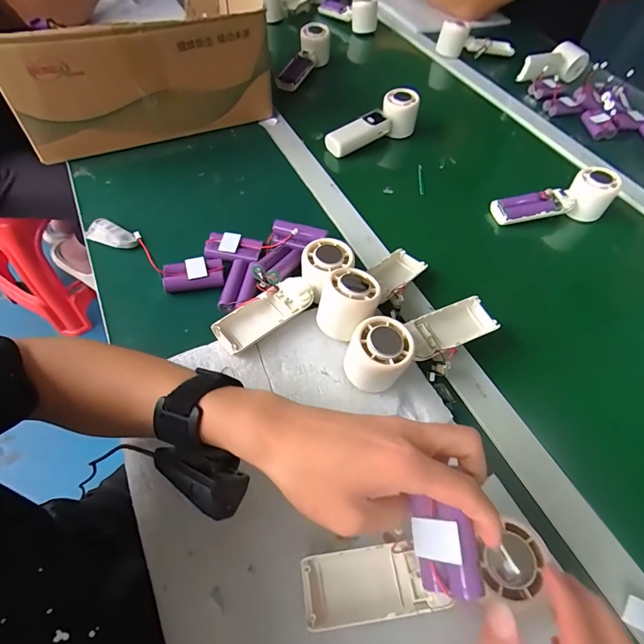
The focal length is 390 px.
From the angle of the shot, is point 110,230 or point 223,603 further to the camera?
point 110,230

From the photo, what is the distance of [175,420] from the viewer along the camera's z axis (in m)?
0.24

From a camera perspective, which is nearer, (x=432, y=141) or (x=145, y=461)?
(x=145, y=461)

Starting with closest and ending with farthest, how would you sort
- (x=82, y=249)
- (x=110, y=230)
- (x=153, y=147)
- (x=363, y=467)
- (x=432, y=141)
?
(x=363, y=467) < (x=110, y=230) < (x=153, y=147) < (x=432, y=141) < (x=82, y=249)

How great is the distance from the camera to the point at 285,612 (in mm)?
279

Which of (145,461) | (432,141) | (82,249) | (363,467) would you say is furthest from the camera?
(82,249)

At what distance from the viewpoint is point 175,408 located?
24.3 cm

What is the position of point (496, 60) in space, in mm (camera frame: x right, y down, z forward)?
(374, -561, 835)

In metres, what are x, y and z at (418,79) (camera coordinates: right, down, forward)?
(0.218, -0.547, 0.878)

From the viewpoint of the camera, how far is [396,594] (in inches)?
10.77

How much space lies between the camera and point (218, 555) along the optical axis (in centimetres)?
29.6

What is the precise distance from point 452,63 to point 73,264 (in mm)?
1111

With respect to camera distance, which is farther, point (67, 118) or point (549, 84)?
point (549, 84)

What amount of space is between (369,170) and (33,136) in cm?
50.1

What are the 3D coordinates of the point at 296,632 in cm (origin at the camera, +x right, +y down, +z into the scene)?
(-1.8, 21.7, 27.2)

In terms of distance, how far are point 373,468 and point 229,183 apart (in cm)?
46.7

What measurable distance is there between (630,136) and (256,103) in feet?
2.23

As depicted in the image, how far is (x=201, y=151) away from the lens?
0.59 meters

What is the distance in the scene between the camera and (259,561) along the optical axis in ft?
0.97

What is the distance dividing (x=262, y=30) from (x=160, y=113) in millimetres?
181

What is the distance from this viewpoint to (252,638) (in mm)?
267

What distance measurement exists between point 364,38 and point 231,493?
1019 millimetres

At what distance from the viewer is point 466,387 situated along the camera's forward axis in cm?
39.9
